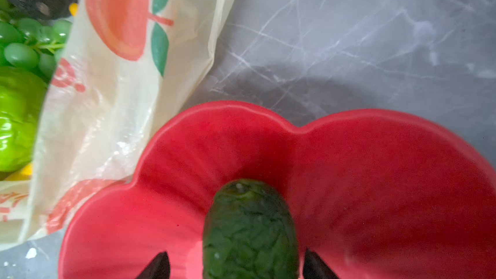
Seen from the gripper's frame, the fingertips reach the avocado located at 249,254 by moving 0.7 cm right, 1.5 cm up and 0.7 cm back.
